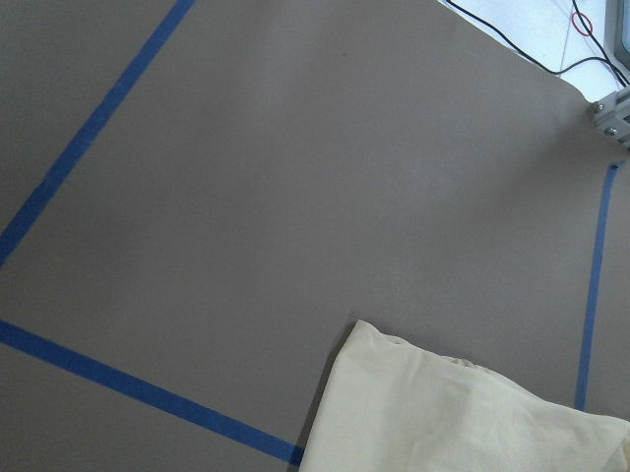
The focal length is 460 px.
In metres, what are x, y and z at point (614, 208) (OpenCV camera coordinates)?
(0.280, -0.028, 0.427)

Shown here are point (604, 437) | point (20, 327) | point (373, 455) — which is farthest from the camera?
point (604, 437)

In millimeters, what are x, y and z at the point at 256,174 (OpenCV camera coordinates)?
(-40, -44, 310)

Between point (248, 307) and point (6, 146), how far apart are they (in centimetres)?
16.7

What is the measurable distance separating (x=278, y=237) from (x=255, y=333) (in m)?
0.064

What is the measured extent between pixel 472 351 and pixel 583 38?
22.89 inches

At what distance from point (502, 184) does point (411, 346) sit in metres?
0.168

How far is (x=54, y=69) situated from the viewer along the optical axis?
11.13 inches

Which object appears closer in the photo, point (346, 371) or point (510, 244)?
point (346, 371)

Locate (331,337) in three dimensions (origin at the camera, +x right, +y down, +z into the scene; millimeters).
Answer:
(10, 64, 296)

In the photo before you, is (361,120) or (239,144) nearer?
(239,144)

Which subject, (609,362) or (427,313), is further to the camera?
(609,362)

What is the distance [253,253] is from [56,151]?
0.428 feet

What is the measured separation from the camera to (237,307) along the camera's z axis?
28.1 cm

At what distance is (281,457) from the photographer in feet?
0.869

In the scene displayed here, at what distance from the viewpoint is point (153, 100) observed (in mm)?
300

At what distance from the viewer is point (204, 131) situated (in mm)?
306

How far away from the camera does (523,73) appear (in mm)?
437

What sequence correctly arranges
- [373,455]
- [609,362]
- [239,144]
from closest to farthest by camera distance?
[373,455], [239,144], [609,362]

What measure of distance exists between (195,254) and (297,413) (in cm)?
11.5

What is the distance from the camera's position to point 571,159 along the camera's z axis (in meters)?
0.426

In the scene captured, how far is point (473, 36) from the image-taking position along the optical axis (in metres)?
0.427

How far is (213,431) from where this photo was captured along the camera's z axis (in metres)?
0.256
